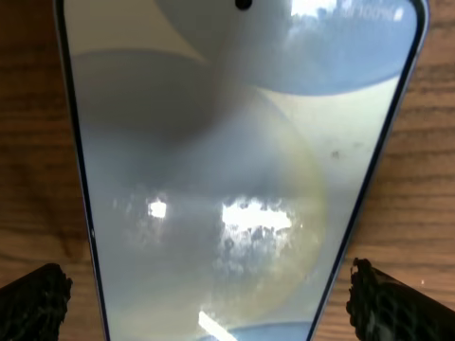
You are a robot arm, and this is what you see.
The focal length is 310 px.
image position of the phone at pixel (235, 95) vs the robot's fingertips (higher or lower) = higher
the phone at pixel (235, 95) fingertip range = 2.2 inches
